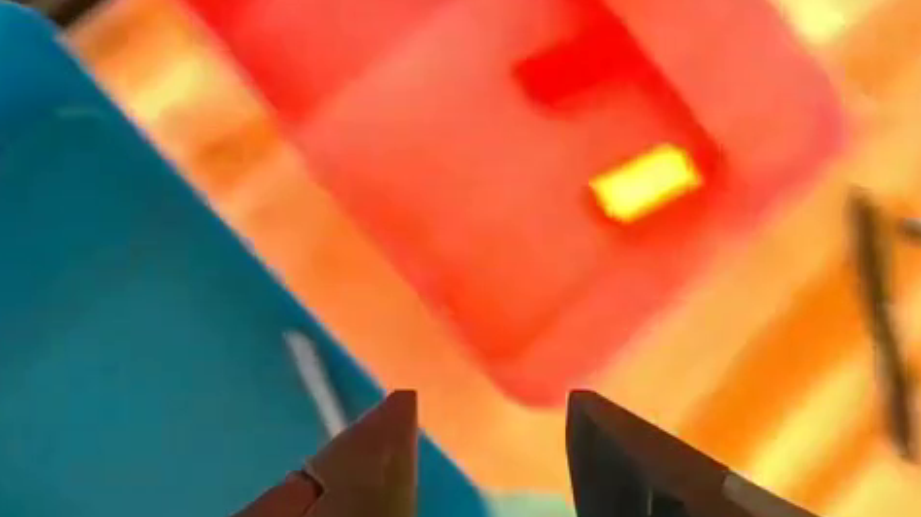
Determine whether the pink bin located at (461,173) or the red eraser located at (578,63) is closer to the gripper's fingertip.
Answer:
the pink bin
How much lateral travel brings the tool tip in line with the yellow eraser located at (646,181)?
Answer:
right 3.4 in
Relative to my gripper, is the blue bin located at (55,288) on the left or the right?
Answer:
left
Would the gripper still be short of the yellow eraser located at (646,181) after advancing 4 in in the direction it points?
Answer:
yep
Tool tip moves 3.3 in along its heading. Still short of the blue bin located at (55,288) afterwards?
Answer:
yep
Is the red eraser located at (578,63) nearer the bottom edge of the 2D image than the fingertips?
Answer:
nope
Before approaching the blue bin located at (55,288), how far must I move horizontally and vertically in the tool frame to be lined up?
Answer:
left 6.9 in, then down 1.0 in
